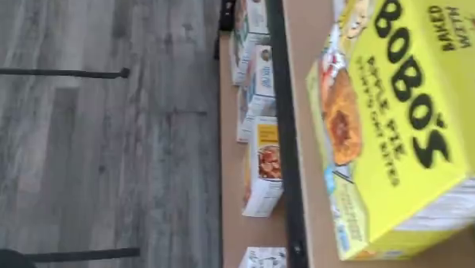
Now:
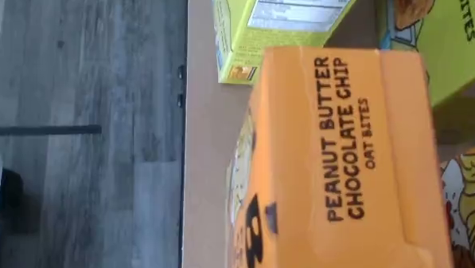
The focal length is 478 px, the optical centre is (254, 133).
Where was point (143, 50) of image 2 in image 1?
[179, 171]
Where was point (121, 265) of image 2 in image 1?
out of view
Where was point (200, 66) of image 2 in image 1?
[321, 244]
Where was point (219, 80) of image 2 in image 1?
[342, 258]
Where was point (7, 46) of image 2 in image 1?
[50, 172]
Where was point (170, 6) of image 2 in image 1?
[204, 129]
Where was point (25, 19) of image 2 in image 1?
[67, 145]
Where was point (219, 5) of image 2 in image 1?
[344, 197]
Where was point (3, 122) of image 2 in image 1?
[45, 248]
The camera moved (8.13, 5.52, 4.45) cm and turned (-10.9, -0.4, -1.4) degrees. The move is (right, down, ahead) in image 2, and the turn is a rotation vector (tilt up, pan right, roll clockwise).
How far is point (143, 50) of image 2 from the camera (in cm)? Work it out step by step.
Same point in image 1: (179, 171)
Lens distortion: small
With the camera's turn undone = (179, 171) rotated by (10.9, 0.4, 1.4) degrees = (182, 78)
Disparity in x = 182 - 143 = 39 px
Pixels from centre = 182 - 254 = -72 px
Depth = (focal length * move right - pixels from centre * move ahead) / disparity = (478 * 8.13 - (-72) * 4.45) / 39 = (3886.14 - (-320.4)) / 39 = 4206.54 / 39 = 107.9 cm
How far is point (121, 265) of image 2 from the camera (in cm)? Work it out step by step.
Same point in image 1: out of view, so can't triangulate
Depth by eye: about 91.8 cm
